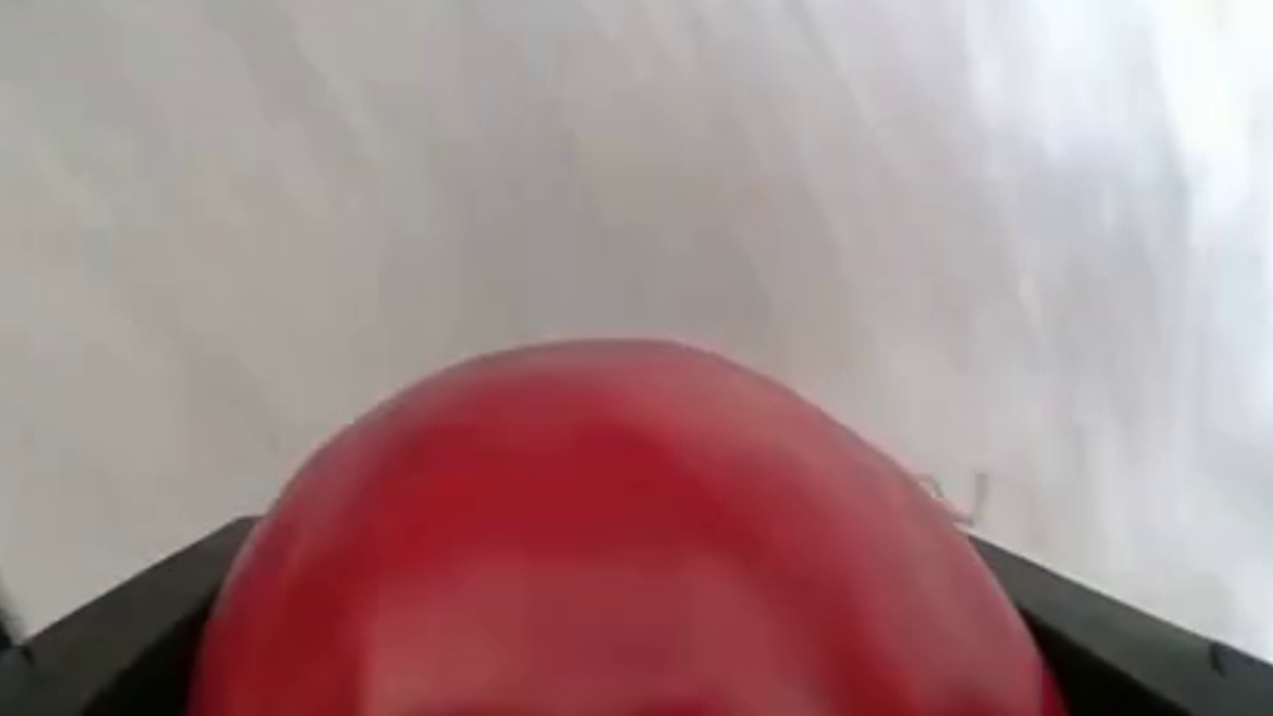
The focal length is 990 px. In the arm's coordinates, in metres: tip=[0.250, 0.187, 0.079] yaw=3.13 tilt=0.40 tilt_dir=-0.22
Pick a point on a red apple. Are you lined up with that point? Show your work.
Red apple: pixel (628, 640)
Where the gripper would land: (586, 560)
Error right in the image ~ 0.015 m
Error up in the image ~ 0.015 m (measured parallel to the ground, though from here the point appears below the landing spot)
Image right, in the arm's axes = (cos(yaw), sin(yaw)) = (cos(3.13), sin(3.13)) = (-1.000, 0.012)
Image up, in the arm's axes = (-sin(yaw), cos(yaw)) = (-0.012, -1.000)
Move = error right * image right + error up * image up = 0.015 * (-1.000, 0.012) + 0.015 * (-0.012, -1.000) = (-0.015, -0.015) m
Goal = tip + move = (0.250, 0.187) + (-0.015, -0.015) = (0.235, 0.172) m
Length of the move = sqrt((-0.015)**2 + (-0.015)**2) = 0.021 m
Lined up (within 0.02 m)? 0.021 >= 0.02, so no
